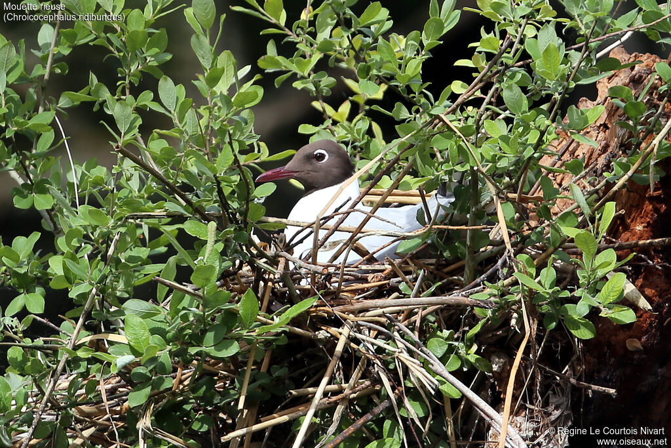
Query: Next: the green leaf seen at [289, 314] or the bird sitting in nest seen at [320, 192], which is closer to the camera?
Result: the green leaf
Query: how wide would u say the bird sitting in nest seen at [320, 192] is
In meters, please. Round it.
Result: 0.10 meters
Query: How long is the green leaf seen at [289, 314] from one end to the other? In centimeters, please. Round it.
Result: 5 centimeters
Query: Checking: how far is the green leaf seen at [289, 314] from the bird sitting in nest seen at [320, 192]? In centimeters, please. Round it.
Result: 36 centimeters
